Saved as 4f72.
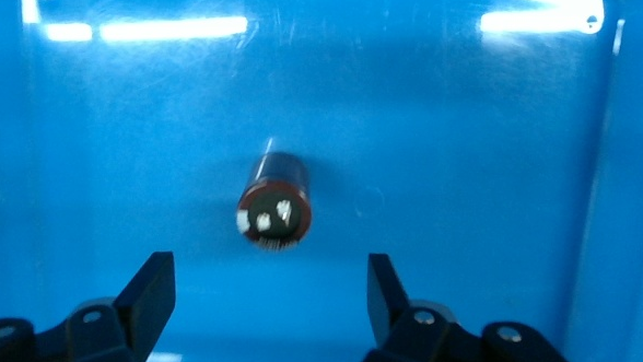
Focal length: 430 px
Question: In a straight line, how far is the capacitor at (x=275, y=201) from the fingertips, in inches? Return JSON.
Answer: {"estimate_in": 1.3}

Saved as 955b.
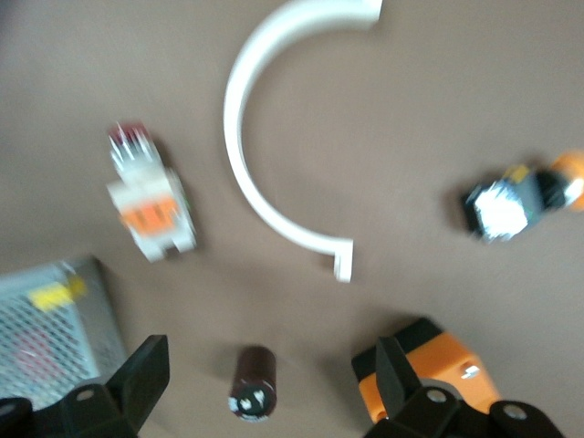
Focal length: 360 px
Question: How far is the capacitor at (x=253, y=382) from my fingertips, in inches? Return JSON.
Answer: {"estimate_in": 2.6}

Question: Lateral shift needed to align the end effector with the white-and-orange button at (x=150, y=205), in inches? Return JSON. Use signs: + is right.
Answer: {"right_in": -3.1}

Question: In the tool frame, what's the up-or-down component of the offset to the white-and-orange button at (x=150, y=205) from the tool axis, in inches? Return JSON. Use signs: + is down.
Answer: {"down_in": -2.7}

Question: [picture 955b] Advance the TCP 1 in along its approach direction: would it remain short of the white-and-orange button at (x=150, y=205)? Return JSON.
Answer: {"estimate": true}

